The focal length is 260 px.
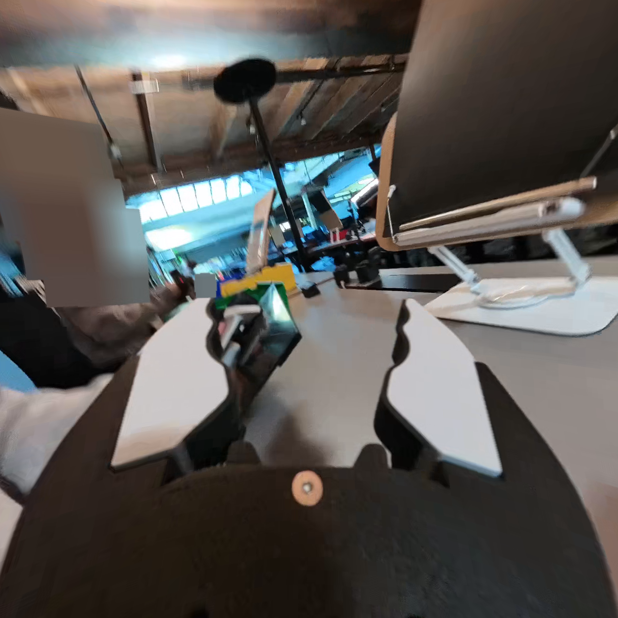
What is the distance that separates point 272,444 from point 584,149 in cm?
39.8

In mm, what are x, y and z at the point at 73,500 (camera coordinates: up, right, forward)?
(-38, -46, 51)

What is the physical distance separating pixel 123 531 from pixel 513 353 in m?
0.350

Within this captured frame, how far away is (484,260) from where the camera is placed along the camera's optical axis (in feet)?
6.713

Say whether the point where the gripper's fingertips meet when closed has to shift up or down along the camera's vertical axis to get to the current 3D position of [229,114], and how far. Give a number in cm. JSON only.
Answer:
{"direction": "up", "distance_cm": 315.9}

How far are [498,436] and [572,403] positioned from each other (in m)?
0.222

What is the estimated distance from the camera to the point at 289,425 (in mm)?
292

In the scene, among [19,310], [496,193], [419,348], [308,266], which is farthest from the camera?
[308,266]

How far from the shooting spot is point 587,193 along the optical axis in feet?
0.742

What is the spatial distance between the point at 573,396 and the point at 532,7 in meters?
0.386

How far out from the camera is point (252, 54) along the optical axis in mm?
2143

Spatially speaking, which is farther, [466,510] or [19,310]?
[19,310]

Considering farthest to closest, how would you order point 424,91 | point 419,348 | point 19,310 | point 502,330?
point 19,310, point 424,91, point 502,330, point 419,348

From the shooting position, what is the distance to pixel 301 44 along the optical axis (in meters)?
2.316

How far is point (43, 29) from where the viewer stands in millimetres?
1578

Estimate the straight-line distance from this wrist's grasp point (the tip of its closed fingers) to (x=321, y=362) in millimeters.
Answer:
278

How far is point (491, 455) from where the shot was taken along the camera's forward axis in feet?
0.198

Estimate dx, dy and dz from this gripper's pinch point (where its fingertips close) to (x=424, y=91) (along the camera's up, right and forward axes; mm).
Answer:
(316, 171, 240)

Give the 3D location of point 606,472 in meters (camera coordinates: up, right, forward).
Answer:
(-0.100, 0.182, 0.158)

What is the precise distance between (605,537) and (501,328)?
242 millimetres

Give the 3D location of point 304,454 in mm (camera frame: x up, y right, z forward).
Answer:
(-138, -4, 247)

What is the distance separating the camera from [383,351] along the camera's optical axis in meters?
0.378

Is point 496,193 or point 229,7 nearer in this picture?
point 496,193

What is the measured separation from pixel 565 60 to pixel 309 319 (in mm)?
526

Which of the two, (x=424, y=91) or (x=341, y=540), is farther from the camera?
(x=424, y=91)

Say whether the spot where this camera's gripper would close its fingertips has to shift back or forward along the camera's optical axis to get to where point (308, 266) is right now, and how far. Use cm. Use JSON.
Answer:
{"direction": "forward", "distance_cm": 177.8}

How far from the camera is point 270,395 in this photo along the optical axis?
365mm
